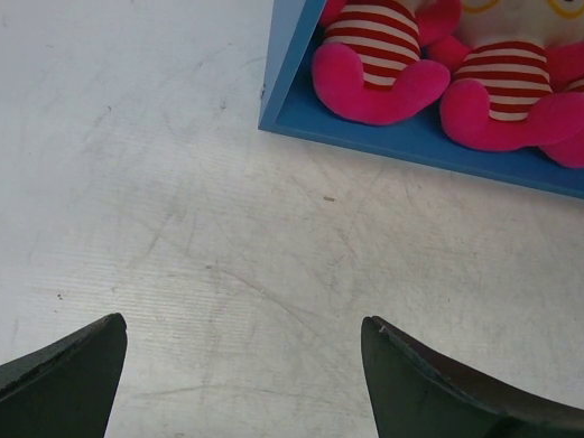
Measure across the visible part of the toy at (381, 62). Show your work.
Physical size ≈ 9.5 cm
Opposite edges: (313, 62), (437, 62)
Apparent size = 437 − 313 = 124 px
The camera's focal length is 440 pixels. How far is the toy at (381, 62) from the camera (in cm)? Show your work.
Depth = focal length × physical size ÷ apparent size = 440 × 9.5 ÷ 124 = 33.7 cm
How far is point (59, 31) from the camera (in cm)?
37.2
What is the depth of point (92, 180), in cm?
35.1
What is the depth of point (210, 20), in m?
0.403
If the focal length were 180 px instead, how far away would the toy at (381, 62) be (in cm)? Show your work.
Depth = focal length × physical size ÷ apparent size = 180 × 9.5 ÷ 124 = 13.8 cm
